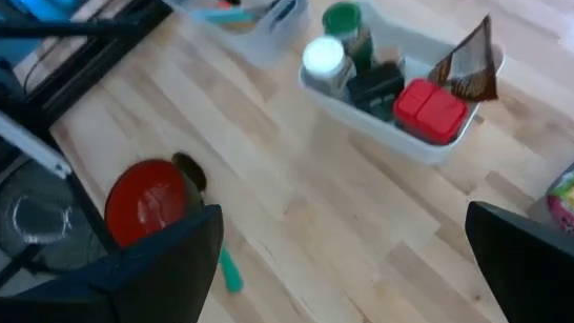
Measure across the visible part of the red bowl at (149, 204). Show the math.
True size ≈ 10.8 cm
Opposite edges: (104, 218), (184, 178)
Size in pixels = √((184 − 104)² + (218 − 178)²) = 89 px
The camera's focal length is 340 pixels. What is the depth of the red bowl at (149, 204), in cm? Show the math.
Distance = focal length × true size ÷ size in pixels = 340 × 10.8 ÷ 89 = 41.3 cm
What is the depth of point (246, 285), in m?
0.41
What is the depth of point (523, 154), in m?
0.39
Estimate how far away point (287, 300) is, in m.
0.40
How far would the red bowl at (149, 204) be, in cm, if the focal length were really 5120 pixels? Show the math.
Distance = focal length × true size ÷ size in pixels = 5120 × 10.8 ÷ 89 = 621.3 cm
